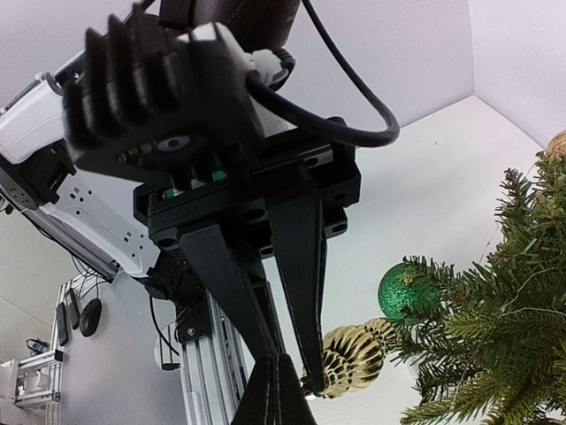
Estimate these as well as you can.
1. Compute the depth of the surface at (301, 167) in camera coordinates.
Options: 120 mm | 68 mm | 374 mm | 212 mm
120 mm
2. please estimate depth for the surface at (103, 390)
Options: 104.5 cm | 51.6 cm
51.6 cm
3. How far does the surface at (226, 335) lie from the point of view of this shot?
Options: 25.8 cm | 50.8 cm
50.8 cm
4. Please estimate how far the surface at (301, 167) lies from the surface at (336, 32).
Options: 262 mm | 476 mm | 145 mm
476 mm
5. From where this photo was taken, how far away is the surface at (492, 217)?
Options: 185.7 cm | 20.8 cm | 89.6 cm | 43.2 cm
43.2 cm
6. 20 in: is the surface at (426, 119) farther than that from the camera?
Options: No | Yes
Yes
